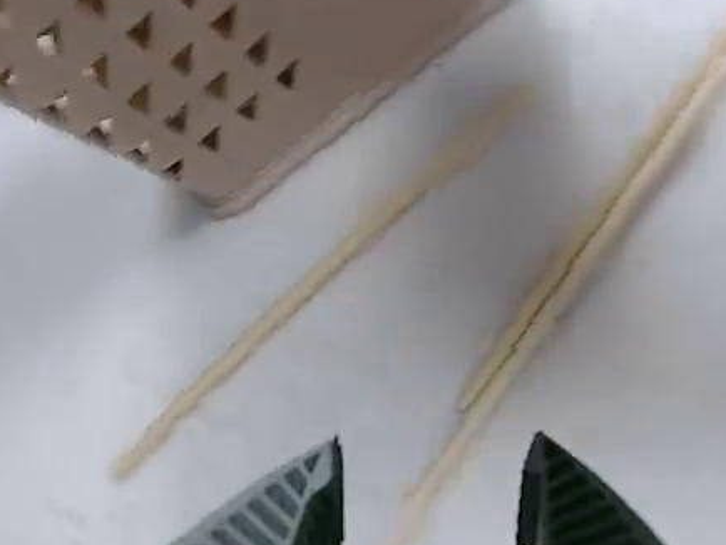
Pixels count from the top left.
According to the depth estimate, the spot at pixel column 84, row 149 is 0.278 m from the camera.
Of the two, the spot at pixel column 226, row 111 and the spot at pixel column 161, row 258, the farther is the spot at pixel column 161, row 258.
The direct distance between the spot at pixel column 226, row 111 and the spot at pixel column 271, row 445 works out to 0.101 m.
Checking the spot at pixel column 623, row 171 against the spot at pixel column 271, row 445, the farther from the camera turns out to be the spot at pixel column 271, row 445.
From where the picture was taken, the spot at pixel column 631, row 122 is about 0.202 m away.
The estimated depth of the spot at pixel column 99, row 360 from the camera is 0.262 m.
